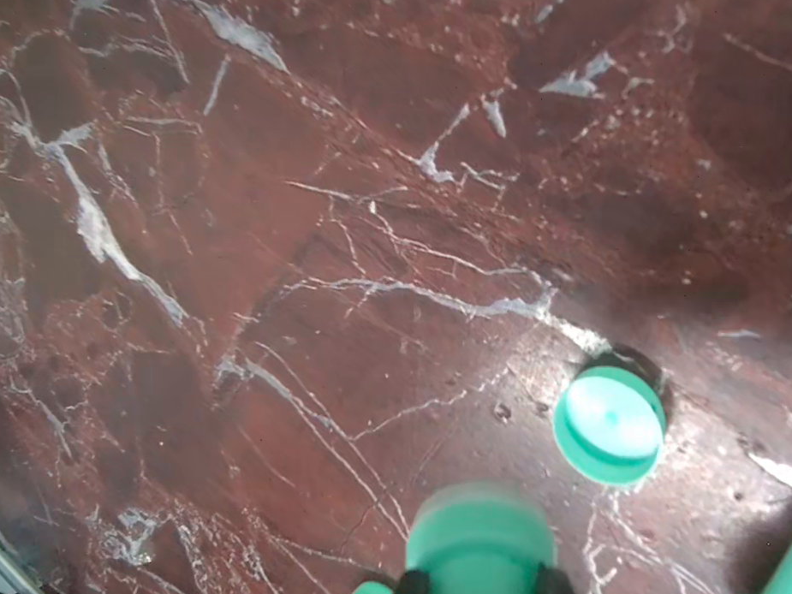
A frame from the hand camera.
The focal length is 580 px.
- For a two-finger grasp, how wide is the green cap located at (609, 412)? Measure in metres.
- 0.026 m
